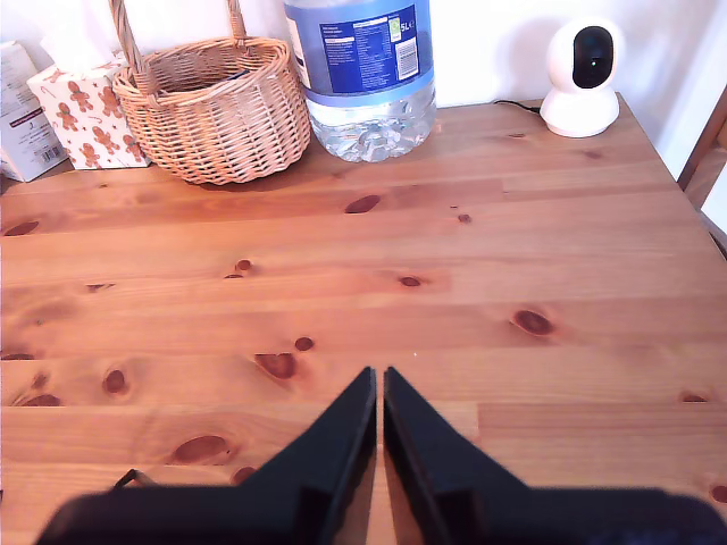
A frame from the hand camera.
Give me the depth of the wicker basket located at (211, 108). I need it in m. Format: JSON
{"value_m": 0.546}
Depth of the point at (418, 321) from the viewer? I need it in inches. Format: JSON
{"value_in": 16.3}
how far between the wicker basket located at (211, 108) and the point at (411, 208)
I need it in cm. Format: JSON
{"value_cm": 23.6}
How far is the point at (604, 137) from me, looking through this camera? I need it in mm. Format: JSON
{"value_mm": 599}
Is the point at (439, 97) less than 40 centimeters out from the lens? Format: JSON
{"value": false}
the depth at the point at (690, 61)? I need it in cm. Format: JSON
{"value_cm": 63.7}
